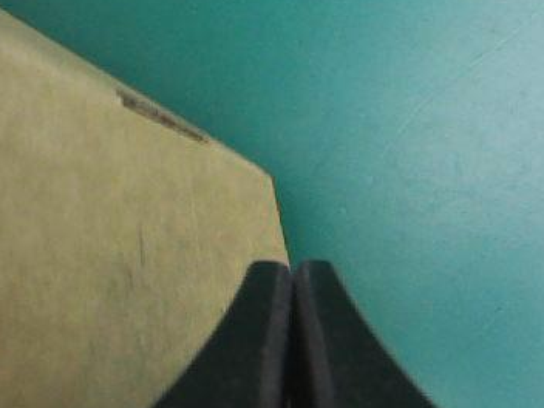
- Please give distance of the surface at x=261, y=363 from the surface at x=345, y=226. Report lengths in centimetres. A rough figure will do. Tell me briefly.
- roughly 22 centimetres
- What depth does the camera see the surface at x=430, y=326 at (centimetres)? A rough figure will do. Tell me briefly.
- 29 centimetres from the camera.
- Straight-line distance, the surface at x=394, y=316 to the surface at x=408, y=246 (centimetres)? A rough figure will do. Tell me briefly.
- 3 centimetres
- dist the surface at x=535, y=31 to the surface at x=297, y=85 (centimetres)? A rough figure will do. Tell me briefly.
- Looks like 10 centimetres.
